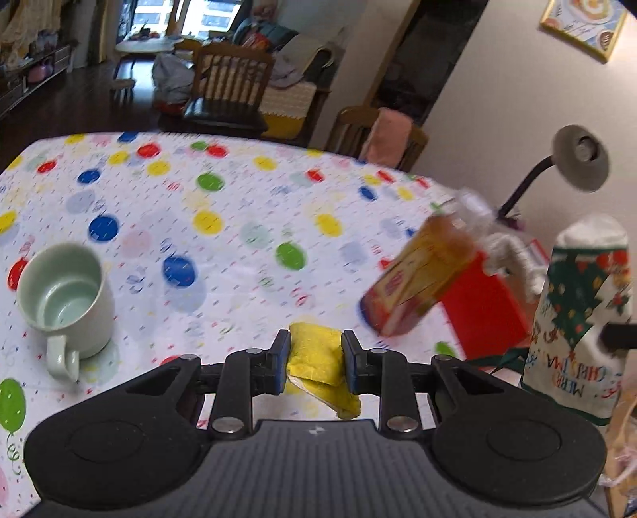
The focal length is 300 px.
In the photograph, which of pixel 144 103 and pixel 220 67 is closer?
pixel 220 67

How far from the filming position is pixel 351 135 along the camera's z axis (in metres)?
1.09

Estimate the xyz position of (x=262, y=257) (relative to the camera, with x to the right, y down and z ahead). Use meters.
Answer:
(-0.065, -0.010, 0.363)

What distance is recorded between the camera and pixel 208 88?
4.777 ft

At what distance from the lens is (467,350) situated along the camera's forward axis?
36.2 centimetres

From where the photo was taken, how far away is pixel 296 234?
413mm

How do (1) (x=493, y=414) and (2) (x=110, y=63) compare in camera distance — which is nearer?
(1) (x=493, y=414)

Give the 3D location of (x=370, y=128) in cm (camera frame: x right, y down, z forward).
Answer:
(22.1, -55.4, 109.8)

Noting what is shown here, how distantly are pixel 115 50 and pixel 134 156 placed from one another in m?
3.02

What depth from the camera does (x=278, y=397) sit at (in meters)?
0.26

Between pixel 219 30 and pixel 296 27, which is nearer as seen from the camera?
pixel 296 27

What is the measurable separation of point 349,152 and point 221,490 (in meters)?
1.24

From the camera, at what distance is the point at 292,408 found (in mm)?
252

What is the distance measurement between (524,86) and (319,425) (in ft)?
3.75

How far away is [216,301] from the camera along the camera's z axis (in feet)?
0.99

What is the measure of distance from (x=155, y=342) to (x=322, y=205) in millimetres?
336

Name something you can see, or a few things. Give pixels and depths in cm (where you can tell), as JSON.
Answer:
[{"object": "red box", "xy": [486, 314], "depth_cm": 33.9}, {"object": "pale green ceramic mug", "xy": [66, 303], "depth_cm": 21.4}, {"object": "bottle", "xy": [426, 279], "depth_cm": 28.0}, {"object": "yellow sponge", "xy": [319, 366], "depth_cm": 12.9}, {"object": "stocking", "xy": [581, 318]}]

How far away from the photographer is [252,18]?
10.233ft
